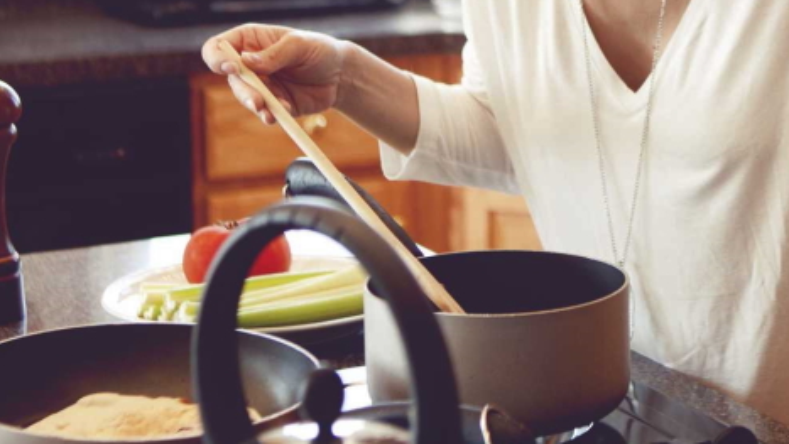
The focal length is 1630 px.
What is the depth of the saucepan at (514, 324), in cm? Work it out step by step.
Opposite edges: (284, 194), (629, 314)
Physical size ≈ 21.2 cm
Size in pixels = √((629 − 284)² + (314 − 194)²) = 365 px
Distance = focal length × physical size / size in pixels = 1630 × 21.2 / 365 = 94.7 cm
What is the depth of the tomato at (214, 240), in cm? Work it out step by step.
Opposite edges: (181, 258), (290, 246)
Physical size ≈ 9.6 cm
Size in pixels = √((290 − 181)² + (258 − 246)²) = 110 px
Distance = focal length × physical size / size in pixels = 1630 × 9.6 / 110 = 142.3 cm
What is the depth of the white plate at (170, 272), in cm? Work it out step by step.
Opposite edges: (104, 314), (362, 315)
Physical size ≈ 22.9 cm
Size in pixels = √((362 − 104)² + (315 − 314)²) = 258 px
Distance = focal length × physical size / size in pixels = 1630 × 22.9 / 258 = 144.7 cm
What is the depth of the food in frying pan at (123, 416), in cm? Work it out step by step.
Opposite edges: (25, 429), (201, 428)
Physical size ≈ 11.2 cm
Size in pixels = √((201 − 25)² + (429 − 428)²) = 176 px
Distance = focal length × physical size / size in pixels = 1630 × 11.2 / 176 = 103.7 cm
